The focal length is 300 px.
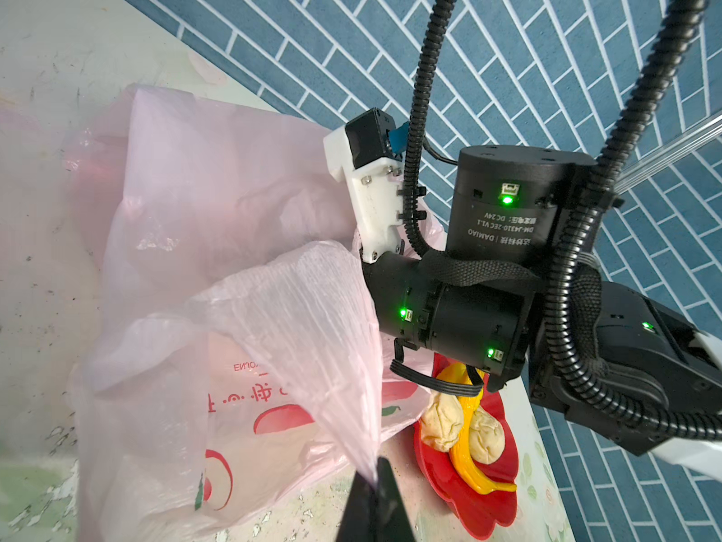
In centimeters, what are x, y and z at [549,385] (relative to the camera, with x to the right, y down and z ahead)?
(9.3, 5.3, 14.2)

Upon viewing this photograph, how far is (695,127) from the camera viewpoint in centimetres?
68.7

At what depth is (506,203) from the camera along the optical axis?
0.14 m

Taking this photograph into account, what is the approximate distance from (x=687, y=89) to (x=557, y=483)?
2.766ft

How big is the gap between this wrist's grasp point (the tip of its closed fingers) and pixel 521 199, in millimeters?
120

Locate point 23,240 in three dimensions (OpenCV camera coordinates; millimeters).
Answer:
(-255, -21, 242)

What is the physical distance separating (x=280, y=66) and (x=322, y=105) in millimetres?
90

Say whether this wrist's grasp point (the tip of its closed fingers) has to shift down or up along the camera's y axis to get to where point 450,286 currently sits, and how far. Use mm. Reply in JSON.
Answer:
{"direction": "up", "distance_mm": 49}

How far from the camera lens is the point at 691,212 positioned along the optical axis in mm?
664

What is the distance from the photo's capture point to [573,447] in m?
0.68

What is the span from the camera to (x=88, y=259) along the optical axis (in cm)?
26.3

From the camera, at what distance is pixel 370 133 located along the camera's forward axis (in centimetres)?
20.8

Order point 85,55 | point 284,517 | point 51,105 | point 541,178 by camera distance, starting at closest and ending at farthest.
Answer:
point 541,178, point 284,517, point 51,105, point 85,55

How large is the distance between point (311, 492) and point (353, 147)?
11.34 inches

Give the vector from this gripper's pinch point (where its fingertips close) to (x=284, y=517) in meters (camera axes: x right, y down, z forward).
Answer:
(-0.070, 0.146, 0.167)

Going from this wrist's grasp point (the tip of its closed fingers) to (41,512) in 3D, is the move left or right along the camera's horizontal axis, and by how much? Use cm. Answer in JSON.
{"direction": "left", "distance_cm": 19.6}

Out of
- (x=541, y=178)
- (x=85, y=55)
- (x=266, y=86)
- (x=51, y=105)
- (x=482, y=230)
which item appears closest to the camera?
(x=541, y=178)

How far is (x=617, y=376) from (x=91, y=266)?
1.205 ft

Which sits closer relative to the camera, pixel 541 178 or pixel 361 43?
pixel 541 178

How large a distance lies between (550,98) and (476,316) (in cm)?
64.1

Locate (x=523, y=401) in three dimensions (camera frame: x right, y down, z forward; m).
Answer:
(0.391, 0.296, 0.695)

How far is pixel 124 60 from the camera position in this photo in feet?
1.29

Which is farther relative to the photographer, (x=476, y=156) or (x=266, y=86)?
(x=266, y=86)

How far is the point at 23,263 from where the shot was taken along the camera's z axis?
23.5 cm

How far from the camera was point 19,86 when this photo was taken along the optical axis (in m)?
0.30

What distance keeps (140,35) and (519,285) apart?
543 millimetres

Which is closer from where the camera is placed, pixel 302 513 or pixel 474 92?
pixel 302 513
